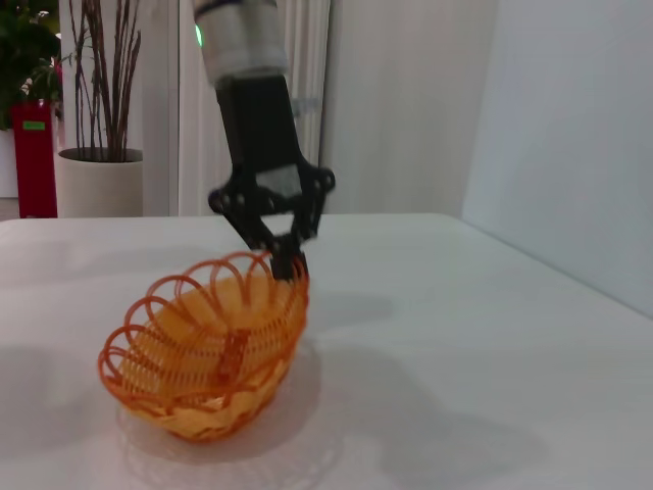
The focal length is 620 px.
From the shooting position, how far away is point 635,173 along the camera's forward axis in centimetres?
60.8

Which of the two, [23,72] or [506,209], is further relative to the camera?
[23,72]

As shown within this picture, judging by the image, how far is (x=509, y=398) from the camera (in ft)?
1.38

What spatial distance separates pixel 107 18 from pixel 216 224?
5.736 ft

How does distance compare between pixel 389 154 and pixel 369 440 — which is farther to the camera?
pixel 389 154

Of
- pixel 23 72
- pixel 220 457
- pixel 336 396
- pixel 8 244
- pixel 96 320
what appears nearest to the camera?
pixel 220 457

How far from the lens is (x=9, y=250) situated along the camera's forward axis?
2.052 ft

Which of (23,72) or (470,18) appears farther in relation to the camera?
(23,72)

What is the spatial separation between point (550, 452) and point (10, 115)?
3349mm

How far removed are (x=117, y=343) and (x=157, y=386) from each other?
9.4cm

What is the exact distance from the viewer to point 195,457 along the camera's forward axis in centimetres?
33.5

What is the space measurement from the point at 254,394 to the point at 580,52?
54.6cm

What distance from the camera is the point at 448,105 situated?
1.09 meters

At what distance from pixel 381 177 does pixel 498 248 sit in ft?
2.08

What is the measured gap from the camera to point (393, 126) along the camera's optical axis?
4.295 ft

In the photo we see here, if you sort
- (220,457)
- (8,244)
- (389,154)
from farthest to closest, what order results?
1. (389,154)
2. (8,244)
3. (220,457)

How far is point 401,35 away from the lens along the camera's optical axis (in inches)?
50.33

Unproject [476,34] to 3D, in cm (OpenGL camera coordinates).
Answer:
(23.3, 34.4, -101.0)

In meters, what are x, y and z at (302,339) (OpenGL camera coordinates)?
(-0.024, -0.073, -0.481)

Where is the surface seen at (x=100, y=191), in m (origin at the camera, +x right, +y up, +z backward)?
(-0.854, 0.202, -2.284)

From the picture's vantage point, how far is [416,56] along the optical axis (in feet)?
3.97

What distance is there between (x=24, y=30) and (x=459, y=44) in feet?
8.73

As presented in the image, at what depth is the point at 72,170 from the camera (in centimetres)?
232.2
